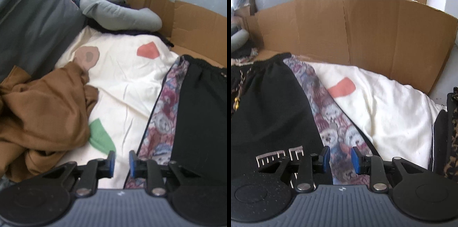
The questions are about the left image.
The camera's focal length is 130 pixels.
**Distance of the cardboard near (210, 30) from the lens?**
12.1 inches

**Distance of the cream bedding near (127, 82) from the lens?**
10.4 inches

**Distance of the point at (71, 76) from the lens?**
10.0 inches

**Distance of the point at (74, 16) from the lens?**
10.4 inches

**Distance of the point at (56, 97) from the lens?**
7.9 inches

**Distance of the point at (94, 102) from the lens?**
9.3 inches

